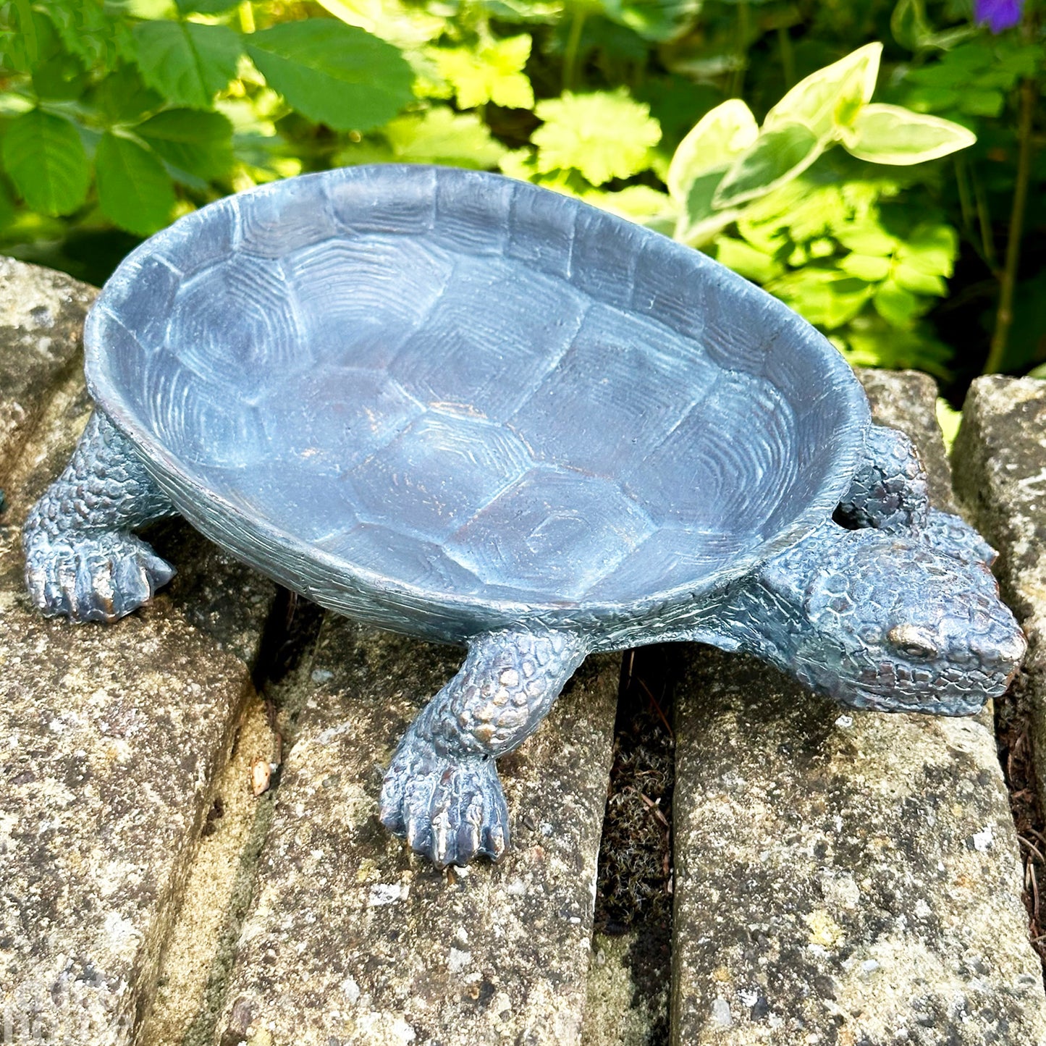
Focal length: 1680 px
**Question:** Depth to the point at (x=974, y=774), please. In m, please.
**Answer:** Around 0.350 m.

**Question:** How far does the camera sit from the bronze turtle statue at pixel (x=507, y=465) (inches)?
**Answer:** I'd estimate 15.6 in.

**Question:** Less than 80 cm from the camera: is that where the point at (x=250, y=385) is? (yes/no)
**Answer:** Yes

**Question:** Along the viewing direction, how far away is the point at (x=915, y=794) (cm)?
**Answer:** Its depth is about 34.4 cm.

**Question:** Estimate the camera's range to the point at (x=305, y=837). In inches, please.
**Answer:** Approximately 13.1 in.

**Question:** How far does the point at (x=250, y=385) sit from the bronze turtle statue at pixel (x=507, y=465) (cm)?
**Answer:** About 6.5 cm, straight-line.

